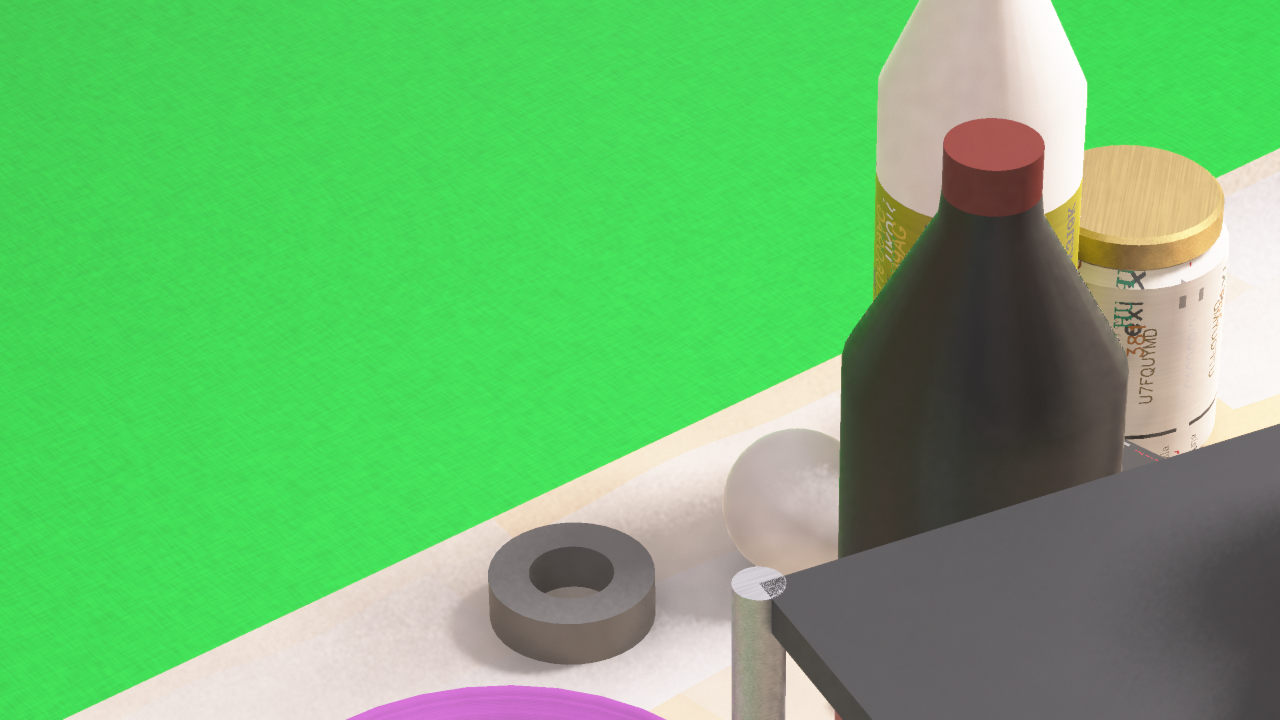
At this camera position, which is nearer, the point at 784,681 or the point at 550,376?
the point at 784,681

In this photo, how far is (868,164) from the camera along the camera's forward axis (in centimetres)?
337.1

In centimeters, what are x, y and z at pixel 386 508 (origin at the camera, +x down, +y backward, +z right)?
(11.0, -297.9, -18.8)

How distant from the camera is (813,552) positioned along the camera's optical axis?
149.4 cm

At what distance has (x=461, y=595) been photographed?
1518 mm

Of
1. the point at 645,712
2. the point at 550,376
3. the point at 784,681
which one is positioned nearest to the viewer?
the point at 784,681

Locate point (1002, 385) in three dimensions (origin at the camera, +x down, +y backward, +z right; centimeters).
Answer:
(0.8, -119.3, 10.8)

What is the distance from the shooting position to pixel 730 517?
4.936 feet

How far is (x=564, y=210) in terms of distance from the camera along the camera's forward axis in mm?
3318

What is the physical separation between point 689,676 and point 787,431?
0.336ft

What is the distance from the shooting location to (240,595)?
289.5 centimetres

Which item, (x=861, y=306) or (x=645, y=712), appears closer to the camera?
(x=645, y=712)

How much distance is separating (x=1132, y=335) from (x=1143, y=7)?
209.1 cm

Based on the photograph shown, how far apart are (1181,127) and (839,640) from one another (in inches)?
92.58

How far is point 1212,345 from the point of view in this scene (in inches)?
61.29

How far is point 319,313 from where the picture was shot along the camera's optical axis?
3196 millimetres

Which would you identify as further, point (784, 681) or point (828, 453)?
point (828, 453)

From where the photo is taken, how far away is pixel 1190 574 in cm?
113.6

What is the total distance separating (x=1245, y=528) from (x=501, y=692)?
14.36 inches

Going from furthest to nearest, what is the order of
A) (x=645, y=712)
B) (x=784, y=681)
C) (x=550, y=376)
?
(x=550, y=376)
(x=645, y=712)
(x=784, y=681)

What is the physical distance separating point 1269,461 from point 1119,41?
7.832ft

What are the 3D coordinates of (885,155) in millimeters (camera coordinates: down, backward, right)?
(-74, -1462, 89)

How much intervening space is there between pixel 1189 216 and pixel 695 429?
219 millimetres
